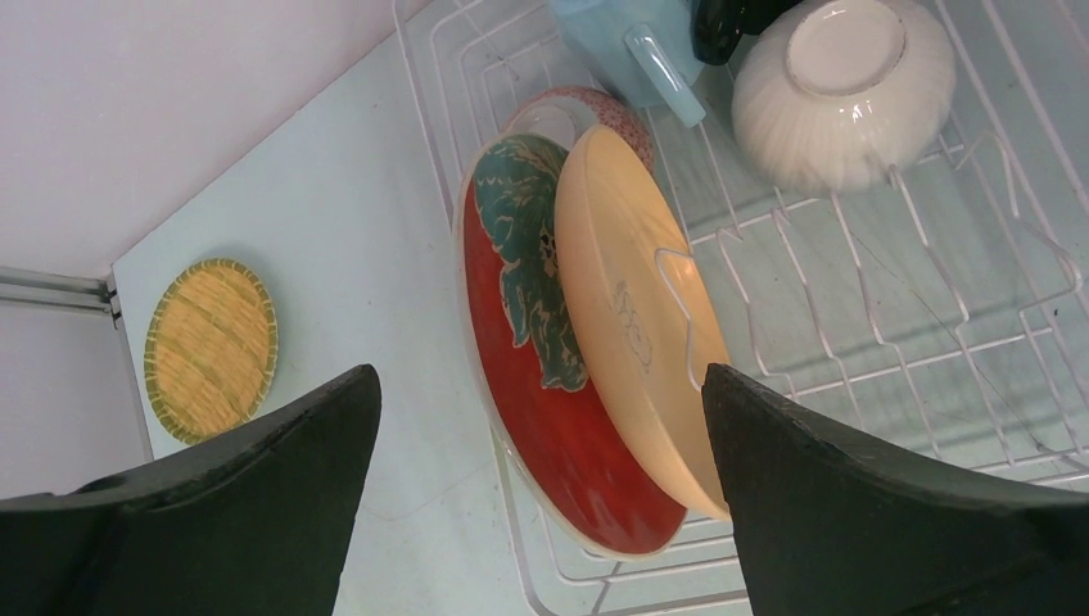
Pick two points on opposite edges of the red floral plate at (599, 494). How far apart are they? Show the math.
Physical size ≈ 17.8 cm
Opposite edges: (484, 149), (620, 557)
Apparent size = sqrt((620 - 484)^2 + (557 - 149)^2) = 430 px
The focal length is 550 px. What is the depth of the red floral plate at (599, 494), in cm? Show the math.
Depth = focal length * physical size / apparent size = 550 * 17.8 / 430 = 22.8 cm
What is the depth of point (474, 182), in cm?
22.1
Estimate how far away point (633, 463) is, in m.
0.27
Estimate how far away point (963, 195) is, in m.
0.33
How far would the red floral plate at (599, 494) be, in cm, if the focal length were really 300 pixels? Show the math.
Depth = focal length * physical size / apparent size = 300 * 17.8 / 430 = 12.4 cm
